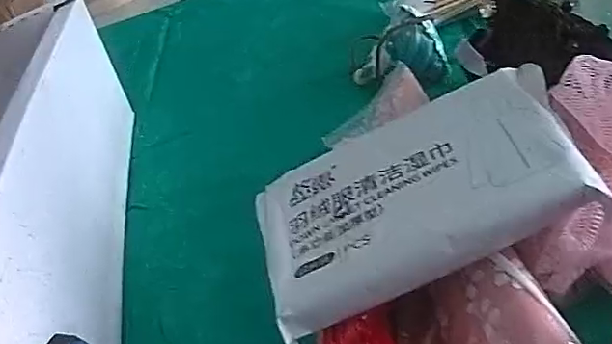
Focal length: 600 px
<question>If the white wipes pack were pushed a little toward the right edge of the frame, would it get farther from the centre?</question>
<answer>Yes</answer>
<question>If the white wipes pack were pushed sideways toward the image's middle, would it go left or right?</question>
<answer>Left</answer>
